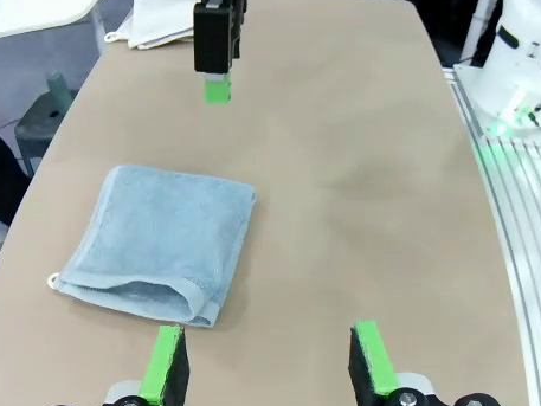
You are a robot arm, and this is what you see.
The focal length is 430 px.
i need the depth for the spot at pixel <131, 1>
a: 813 millimeters
b: 2810 millimeters
c: 1511 millimeters
b

Which is nearer to us in this shot, the spot at pixel <17, 130> or the spot at pixel <155, 72>?
a: the spot at pixel <155, 72>
b: the spot at pixel <17, 130>
a

Camera distance of the spot at pixel <178, 43>?
a: 482 millimeters
b: 722 millimeters
c: 1616 millimeters
d: 1080 millimeters
b

i need the depth for the spot at pixel <451, 298>
a: 413 millimeters
b: 689 millimeters
a

what's the real distance the spot at pixel <178, 43> to the spot at pixel <179, 129>
a: 1006 millimeters
b: 240 millimeters
c: 491 millimeters
d: 117 millimeters
b

